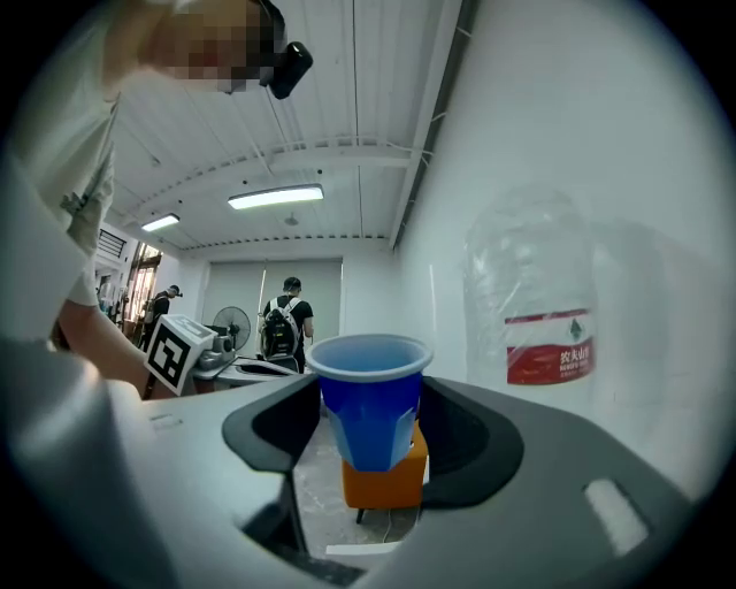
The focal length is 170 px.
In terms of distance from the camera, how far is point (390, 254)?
321.2cm

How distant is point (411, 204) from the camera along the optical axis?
2.153 metres

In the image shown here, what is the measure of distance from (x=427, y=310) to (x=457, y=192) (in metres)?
1.040

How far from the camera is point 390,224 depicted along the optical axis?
9.312 feet

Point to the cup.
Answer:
[369, 396]

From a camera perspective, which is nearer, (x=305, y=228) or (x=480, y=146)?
(x=480, y=146)

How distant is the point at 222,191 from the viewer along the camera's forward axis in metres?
1.765

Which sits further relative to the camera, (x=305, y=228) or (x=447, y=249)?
(x=305, y=228)

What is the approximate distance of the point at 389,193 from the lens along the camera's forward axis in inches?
83.34

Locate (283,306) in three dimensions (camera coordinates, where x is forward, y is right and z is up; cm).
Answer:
(154.6, -83.6, -16.6)

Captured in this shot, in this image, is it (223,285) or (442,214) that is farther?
(223,285)

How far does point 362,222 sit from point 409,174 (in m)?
1.315

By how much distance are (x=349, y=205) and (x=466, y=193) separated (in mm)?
1801

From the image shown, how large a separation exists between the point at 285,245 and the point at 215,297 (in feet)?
6.973

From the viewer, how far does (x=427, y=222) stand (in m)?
1.630

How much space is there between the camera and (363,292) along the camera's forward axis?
10.019 ft

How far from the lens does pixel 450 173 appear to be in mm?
1067

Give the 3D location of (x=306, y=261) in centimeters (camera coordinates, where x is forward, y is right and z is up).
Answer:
(340.8, -132.8, 55.9)
